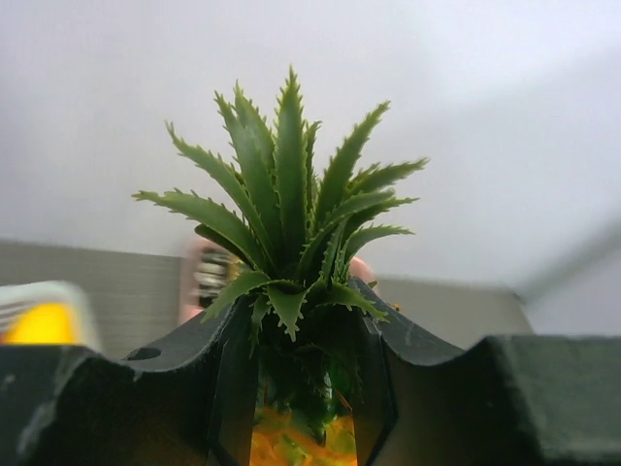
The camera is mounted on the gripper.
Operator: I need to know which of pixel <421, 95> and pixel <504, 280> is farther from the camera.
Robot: pixel <504, 280>
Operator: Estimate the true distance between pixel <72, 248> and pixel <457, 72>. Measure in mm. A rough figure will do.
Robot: 590 mm
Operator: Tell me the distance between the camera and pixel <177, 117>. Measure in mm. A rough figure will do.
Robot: 439 mm
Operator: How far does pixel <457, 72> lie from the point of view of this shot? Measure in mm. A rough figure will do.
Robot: 430 mm
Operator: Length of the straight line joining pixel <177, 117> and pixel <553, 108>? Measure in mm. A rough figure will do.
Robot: 467 mm
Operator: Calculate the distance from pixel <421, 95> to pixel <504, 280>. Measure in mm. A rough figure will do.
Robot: 552 mm
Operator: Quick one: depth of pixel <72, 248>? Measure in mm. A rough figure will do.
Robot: 579 mm
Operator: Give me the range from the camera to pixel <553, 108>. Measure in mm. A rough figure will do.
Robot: 480 mm
